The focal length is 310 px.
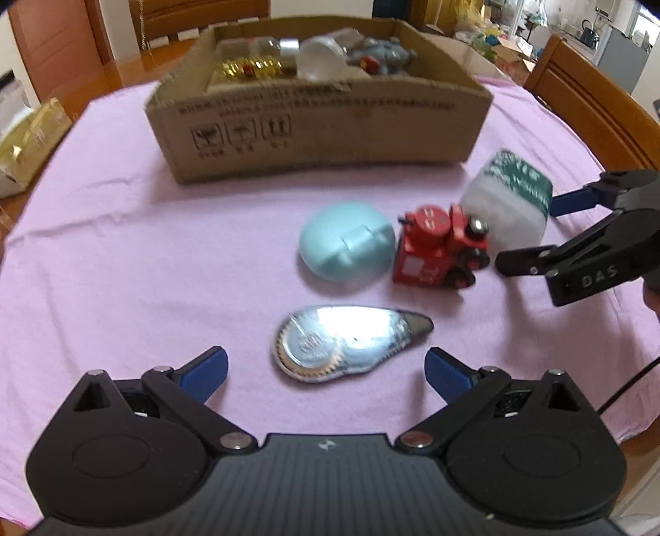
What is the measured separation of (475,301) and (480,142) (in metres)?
0.191

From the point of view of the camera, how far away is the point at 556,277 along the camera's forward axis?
0.122 metres

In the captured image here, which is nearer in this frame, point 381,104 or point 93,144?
point 381,104

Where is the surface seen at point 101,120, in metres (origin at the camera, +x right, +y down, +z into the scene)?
(-0.293, -0.204, 0.280)

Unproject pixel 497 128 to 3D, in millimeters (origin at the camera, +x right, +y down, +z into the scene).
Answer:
(198, -172, 284)

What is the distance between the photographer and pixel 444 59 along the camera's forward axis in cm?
22.6

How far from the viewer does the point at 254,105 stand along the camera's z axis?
0.555ft

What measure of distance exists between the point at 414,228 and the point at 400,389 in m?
0.085

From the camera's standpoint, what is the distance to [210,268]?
0.183 meters

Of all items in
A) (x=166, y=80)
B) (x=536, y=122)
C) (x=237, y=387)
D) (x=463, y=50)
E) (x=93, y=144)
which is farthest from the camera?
(x=463, y=50)

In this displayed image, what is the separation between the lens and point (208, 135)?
0.182 m

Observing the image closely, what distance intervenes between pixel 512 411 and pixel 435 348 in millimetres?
56

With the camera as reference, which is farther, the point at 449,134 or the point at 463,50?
the point at 463,50

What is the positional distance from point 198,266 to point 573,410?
0.201 meters

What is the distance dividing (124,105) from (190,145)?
0.806 feet

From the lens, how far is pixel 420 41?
0.260 m

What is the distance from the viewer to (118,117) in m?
0.279

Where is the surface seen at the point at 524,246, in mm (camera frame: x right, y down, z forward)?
(134, -21, 175)

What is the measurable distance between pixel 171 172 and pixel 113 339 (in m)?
0.129

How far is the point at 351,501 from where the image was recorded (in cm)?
4.3

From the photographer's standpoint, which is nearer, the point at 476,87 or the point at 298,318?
the point at 298,318

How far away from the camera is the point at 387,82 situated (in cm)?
16.5

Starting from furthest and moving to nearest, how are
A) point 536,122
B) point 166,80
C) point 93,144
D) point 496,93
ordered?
1. point 496,93
2. point 536,122
3. point 93,144
4. point 166,80
